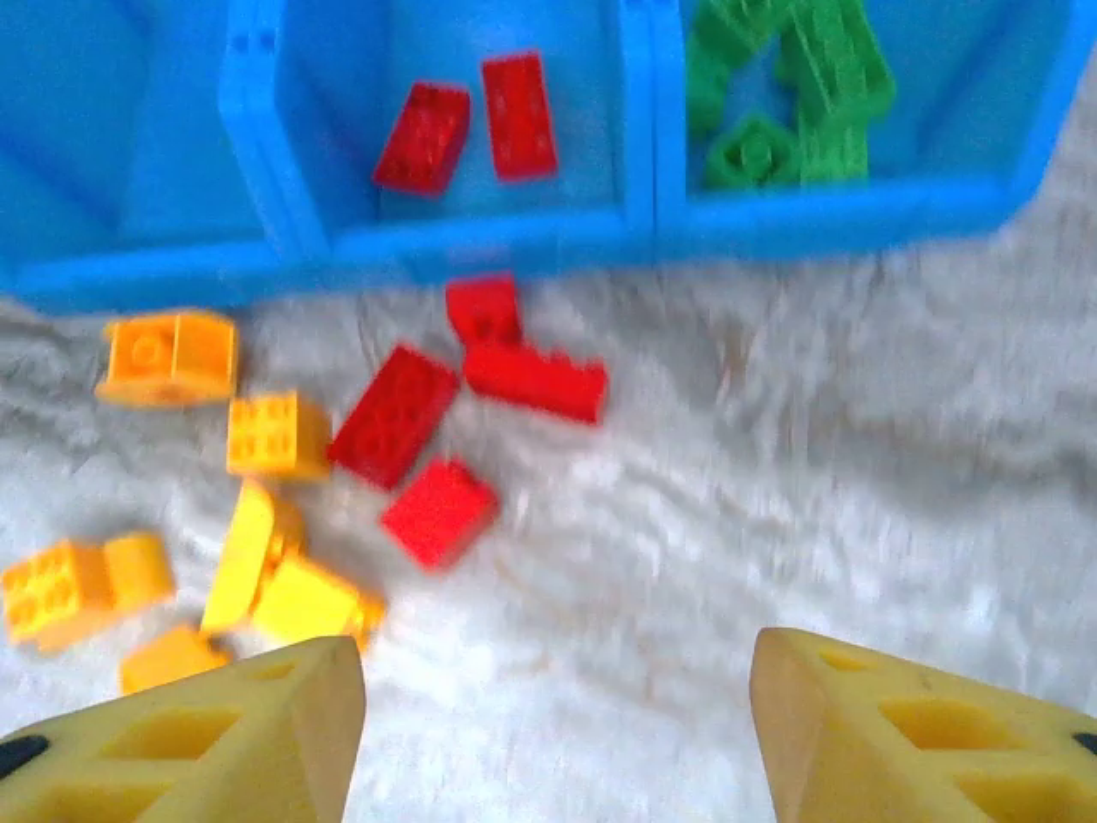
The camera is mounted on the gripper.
Since the red lego at pixel (379, 444) won't move, the green lego at pixel (756, 155) must go to the left in the image to meet it.
If the green lego at pixel (756, 155) were picked up and set down at the blue bin at pixel (988, 69), it would have traveled across the image to the right.
The vertical direction in the picture that takes the green lego at pixel (756, 155) to the red lego at pixel (379, 444) is down.
the on-screen vertical direction for getting the blue bin at pixel (988, 69) to the red lego at pixel (379, 444) is down
